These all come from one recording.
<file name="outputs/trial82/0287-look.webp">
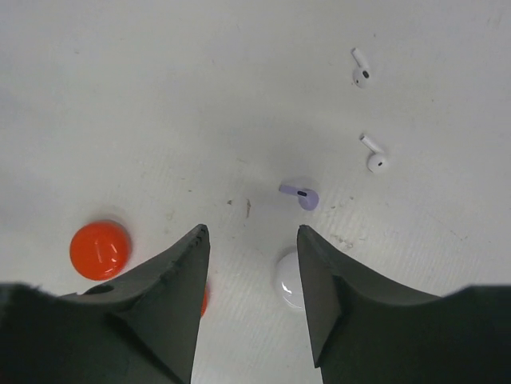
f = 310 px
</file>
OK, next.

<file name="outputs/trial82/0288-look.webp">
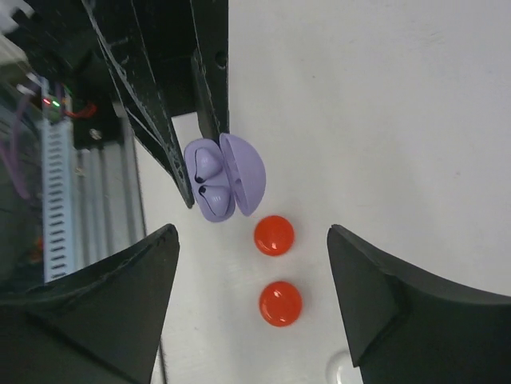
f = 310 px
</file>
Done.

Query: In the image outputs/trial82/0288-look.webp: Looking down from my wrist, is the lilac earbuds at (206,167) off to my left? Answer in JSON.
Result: {"result": true}
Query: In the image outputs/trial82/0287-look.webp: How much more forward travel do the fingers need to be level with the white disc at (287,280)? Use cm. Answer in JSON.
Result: {"result_cm": 2.9}
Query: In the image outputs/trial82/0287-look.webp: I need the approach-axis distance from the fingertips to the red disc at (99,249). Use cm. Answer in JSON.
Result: {"result_cm": 4.3}
